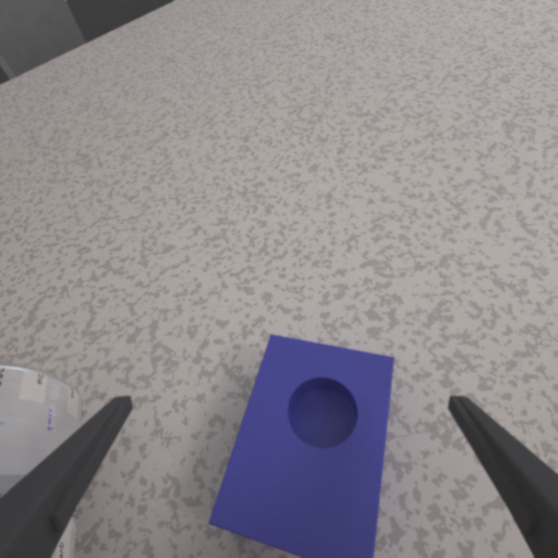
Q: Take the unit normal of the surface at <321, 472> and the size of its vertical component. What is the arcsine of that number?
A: around 90 deg
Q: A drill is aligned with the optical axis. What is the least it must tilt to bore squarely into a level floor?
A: around 39 deg
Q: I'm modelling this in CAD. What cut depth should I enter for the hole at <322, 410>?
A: around 1.2cm
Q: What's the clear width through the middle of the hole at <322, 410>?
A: around 2.6cm
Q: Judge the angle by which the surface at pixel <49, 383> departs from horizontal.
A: around 74 deg
